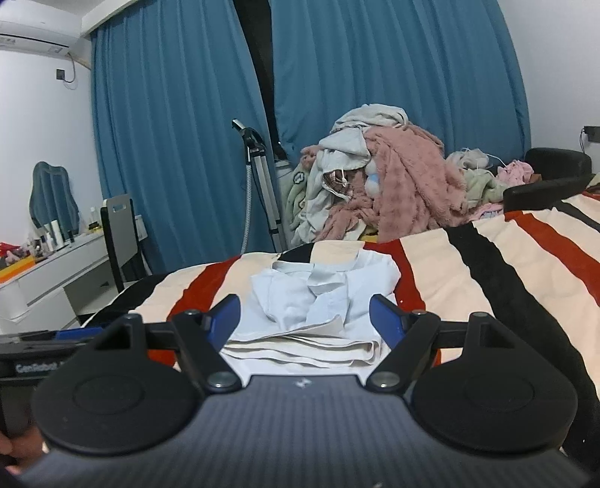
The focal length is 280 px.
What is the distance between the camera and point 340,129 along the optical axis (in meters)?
1.387

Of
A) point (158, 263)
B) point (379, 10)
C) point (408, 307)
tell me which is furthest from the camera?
point (158, 263)

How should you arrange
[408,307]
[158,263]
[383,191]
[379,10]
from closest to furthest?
[408,307] → [383,191] → [379,10] → [158,263]

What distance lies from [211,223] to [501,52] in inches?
98.37

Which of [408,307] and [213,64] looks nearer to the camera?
[408,307]

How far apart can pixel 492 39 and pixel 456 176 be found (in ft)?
4.477

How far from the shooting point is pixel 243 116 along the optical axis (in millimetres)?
1637

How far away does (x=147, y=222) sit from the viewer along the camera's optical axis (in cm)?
184.7

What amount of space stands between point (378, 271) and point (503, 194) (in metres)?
0.950

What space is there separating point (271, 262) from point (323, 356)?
392 mm

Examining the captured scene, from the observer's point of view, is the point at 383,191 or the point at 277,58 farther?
the point at 277,58

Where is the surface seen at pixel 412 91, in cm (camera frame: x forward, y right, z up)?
(151.7, 69.0, 91.2)

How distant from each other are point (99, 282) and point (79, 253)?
0.588 m

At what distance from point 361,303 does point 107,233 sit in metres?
1.326

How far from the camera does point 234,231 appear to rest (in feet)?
5.988

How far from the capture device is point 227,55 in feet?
5.002

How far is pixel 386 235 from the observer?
1098 millimetres

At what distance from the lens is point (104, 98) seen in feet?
5.182

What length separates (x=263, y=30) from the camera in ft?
4.936

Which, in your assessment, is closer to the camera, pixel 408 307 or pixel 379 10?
pixel 408 307

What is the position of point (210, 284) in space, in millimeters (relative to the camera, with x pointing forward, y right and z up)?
(632, -228, -123)

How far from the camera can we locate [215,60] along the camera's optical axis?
1.533m

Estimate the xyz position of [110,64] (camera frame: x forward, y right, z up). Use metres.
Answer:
(1.508, -1.571, 1.364)
